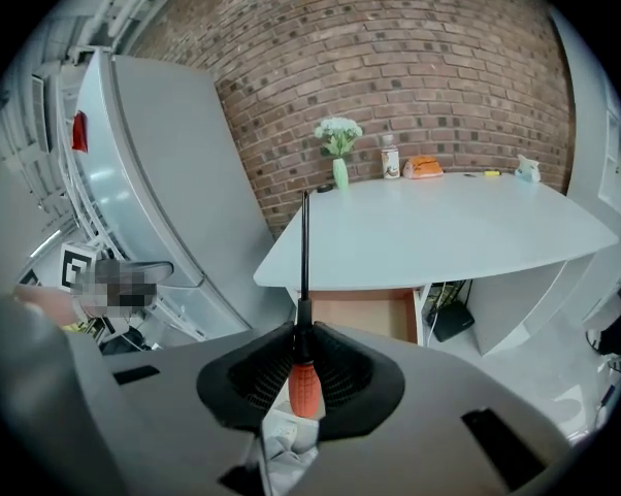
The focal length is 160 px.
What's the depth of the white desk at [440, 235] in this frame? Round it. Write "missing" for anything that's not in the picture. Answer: About 26 centimeters.
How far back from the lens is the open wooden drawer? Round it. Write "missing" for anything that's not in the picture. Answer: The camera is 41 centimeters from the open wooden drawer.
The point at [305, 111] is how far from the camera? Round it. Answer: Approximately 56 centimeters.
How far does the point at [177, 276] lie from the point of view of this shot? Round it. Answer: The point at [177, 276] sits about 41 centimeters away.
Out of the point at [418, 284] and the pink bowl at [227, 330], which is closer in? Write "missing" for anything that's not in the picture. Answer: missing
